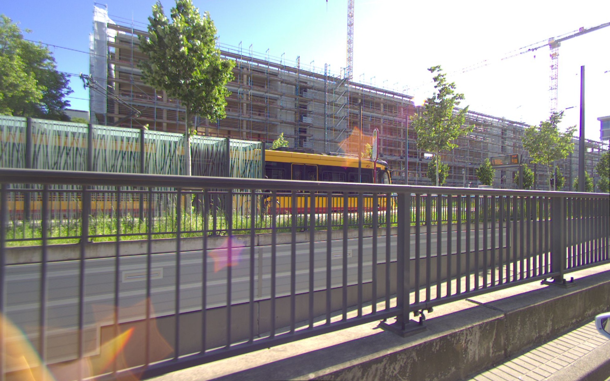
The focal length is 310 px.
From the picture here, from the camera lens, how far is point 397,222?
2271 mm

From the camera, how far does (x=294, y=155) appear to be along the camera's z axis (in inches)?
608

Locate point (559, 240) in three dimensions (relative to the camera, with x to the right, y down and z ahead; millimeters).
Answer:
(2887, 521, 3577)

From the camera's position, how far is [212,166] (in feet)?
32.1

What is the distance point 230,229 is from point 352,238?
3.52 meters

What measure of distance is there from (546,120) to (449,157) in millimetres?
55563

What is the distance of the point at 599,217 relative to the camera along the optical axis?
418 centimetres

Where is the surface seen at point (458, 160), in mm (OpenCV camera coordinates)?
(34391, -7033, 70945)

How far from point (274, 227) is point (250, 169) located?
97.4 inches

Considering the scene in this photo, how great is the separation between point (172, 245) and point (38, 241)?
2339 mm

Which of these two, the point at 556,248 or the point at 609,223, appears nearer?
the point at 556,248

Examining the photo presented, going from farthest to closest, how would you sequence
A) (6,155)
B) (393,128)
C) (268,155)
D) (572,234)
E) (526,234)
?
1. (393,128)
2. (268,155)
3. (6,155)
4. (572,234)
5. (526,234)

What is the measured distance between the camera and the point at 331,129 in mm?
54017

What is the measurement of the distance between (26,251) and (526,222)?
298 inches

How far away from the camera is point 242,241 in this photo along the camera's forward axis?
24.5 feet

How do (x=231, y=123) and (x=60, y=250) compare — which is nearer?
(x=60, y=250)

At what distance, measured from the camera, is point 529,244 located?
10.5 ft

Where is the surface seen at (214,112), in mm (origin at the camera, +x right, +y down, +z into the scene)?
(-2595, -2160, 8776)

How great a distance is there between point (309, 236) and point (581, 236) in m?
5.73

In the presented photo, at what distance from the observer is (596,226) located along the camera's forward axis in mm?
4145

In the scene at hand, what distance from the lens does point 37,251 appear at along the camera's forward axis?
18.1ft

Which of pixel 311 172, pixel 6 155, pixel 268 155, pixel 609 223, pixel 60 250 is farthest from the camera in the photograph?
pixel 311 172

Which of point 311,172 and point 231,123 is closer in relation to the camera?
point 311,172
